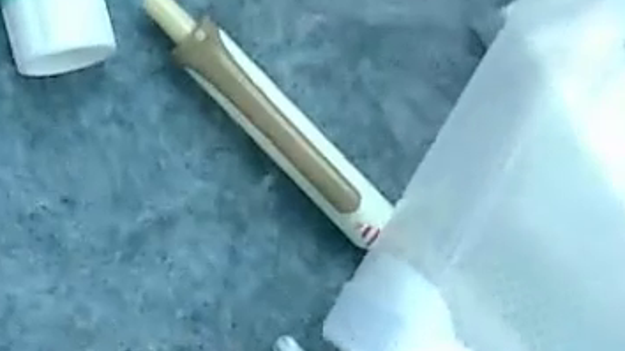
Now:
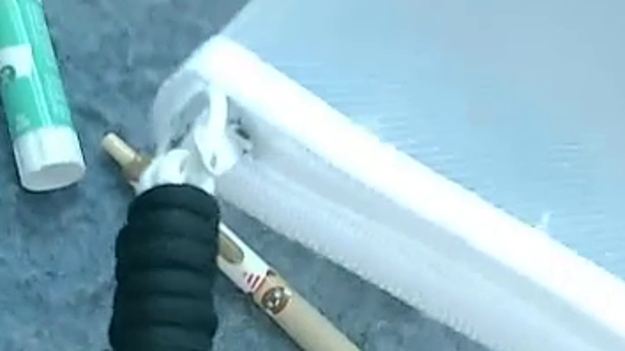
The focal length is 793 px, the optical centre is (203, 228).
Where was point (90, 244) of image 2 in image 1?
[125, 159]
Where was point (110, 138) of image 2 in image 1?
out of view
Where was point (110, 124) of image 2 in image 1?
out of view
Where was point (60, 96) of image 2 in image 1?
out of view
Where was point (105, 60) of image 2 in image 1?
out of view
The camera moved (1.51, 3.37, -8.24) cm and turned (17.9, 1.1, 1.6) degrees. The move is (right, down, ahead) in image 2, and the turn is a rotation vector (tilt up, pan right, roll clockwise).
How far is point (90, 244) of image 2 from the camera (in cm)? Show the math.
Match in image 1: (125, 159)
Lens distortion: small
With the camera's turn undone = (125, 159) rotated by (-17.9, -1.1, -1.6) degrees = (109, 413)
Disparity in y = 413 − 244 = 169 px
Pixels from centre = 413 − 228 = 185 px
Depth = (focal length × move down − pixels from centre × move ahead) / disparity = (793 × 3.37 − 185 × (-8.24)) / 169 = (2672.41 − (-1524.4)) / 169 = 4196.81 / 169 = 24.8 cm
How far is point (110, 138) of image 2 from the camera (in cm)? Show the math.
Match in image 1: out of view, so can't triangulate
Depth ≈ 25.1 cm
